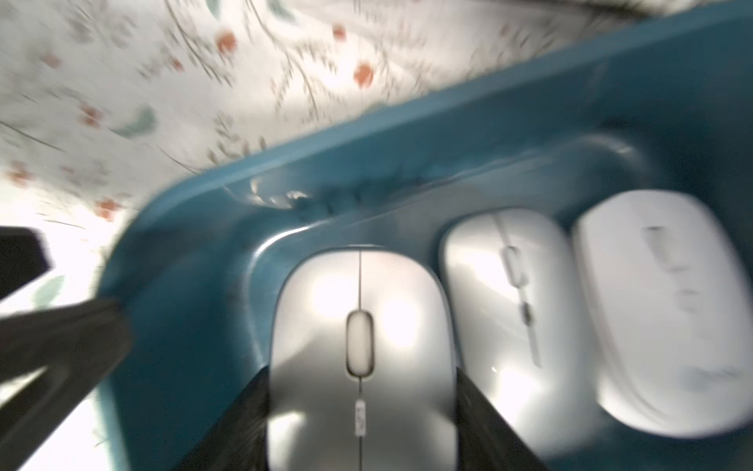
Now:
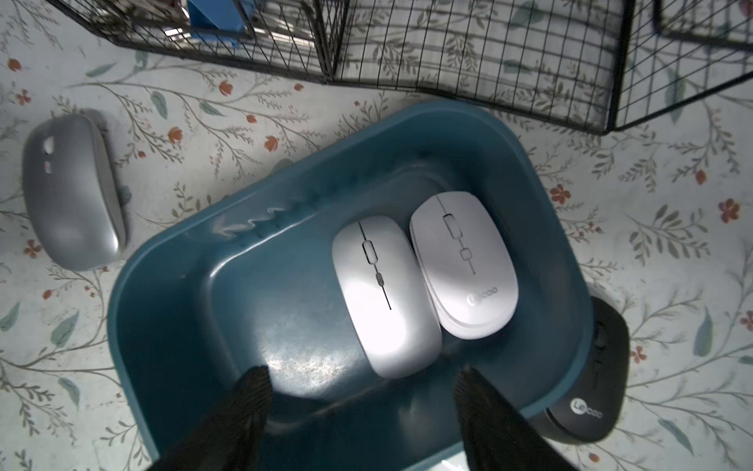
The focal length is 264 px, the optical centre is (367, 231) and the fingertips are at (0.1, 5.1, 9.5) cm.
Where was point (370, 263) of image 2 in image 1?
[513, 285]
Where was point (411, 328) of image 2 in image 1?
[565, 402]
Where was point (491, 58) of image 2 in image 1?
out of view
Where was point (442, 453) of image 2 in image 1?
out of view
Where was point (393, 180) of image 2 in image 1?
[552, 157]
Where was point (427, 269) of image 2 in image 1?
[608, 311]
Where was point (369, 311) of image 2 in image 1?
[498, 360]
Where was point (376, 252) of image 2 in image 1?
[525, 269]
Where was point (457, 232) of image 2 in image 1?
[676, 261]
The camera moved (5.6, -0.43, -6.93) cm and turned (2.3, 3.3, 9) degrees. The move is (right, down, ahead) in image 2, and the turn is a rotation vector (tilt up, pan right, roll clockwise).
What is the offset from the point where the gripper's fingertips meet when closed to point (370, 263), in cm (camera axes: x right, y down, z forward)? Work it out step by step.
Same point in image 1: (513, 285)
Lens distortion: small
Without the rotation = (513, 285) rotated by (-2.3, -3.3, -9) degrees = (502, 272)
Parallax in x = 502 - 370 = 132 px
Pixels from centre = 502 - 367 = 135 px
Depth = (focal length * move right - pixels from centre * move ahead) / parallax = (264 * 5.6 - 135 * (-6.93)) / 132 = (1478.4 - (-935.55)) / 132 = 2413.95 / 132 = 18.3 cm
Right of the camera ~ 0.2 cm
Down from the camera ~ 2.0 cm
Offset = (right, down, depth) - fingertips = (0.2, 2.0, 18.3) - (0.1, 5.1, 9.5) = (0.1, -3.1, 8.8) cm
Between the fingers? no
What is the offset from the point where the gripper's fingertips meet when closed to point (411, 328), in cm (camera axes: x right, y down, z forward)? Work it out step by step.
Same point in image 1: (565, 402)
Lens distortion: small
Without the rotation = (565, 402) rotated by (-2.3, -3.3, -9) degrees = (571, 378)
Parallax in x = 571 - 411 = 160 px
Pixels from centre = 571 - 367 = 204 px
Depth = (focal length * move right - pixels from centre * move ahead) / parallax = (264 * 5.6 - 204 * (-6.93)) / 160 = (1478.4 - (-1413.72)) / 160 = 2892.12 / 160 = 18.1 cm
Right of the camera ~ 3.0 cm
Down from the camera ~ 6.2 cm
Offset = (right, down, depth) - fingertips = (3.0, 6.2, 18.1) - (0.1, 5.1, 9.5) = (2.9, 1.1, 8.6) cm
Between the fingers? no
